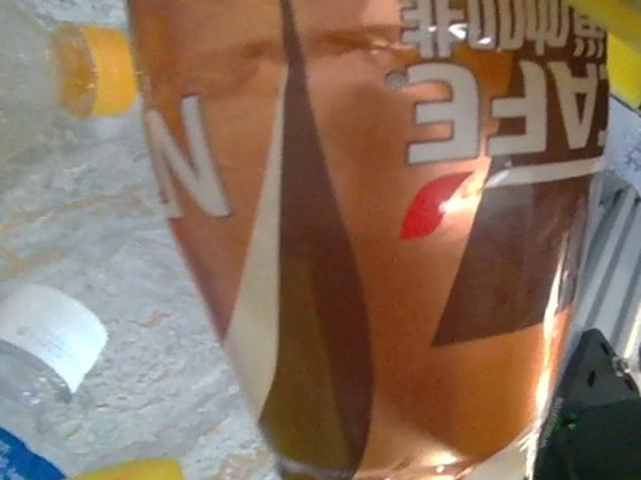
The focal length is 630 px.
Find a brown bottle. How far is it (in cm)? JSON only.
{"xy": [378, 106], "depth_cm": 5.5}
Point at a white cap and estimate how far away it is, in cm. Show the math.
Pixel: (42, 321)
Edge pixels: (2, 303), (95, 359)
Apparent size = sqrt((95 - 2)^2 + (359 - 303)^2) = 109 px
True size ≈ 2.8 cm
Depth = focal length * true size / apparent size = 630 * 2.8 / 109 = 16.2 cm
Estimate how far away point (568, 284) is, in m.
0.07
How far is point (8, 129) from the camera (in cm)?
18.5
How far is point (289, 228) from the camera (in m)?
0.06
